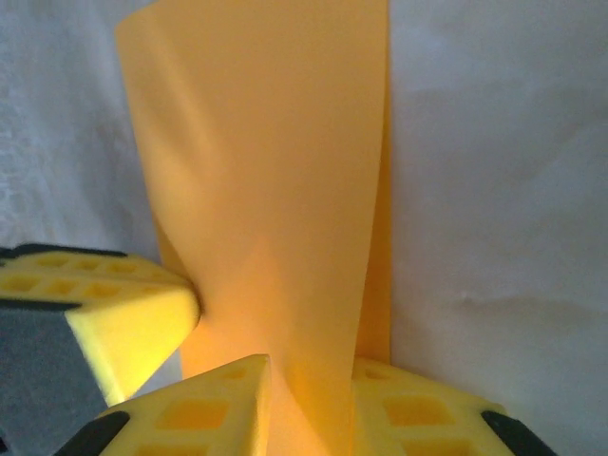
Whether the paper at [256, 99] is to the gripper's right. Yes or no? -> no
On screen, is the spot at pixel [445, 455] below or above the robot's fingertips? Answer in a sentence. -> In the image, the spot at pixel [445, 455] is below the robot's fingertips.
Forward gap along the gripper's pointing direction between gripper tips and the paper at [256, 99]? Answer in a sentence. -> Moving straight along its axis, the tool tip reaches the level of the paper at [256, 99] after 30 mm.
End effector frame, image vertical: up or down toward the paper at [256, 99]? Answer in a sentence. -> In image space, the end effector points at the paper at [256, 99] after moving up.
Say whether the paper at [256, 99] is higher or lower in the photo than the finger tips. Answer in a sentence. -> In the photo, the paper at [256, 99] appears higher than the finger tips.
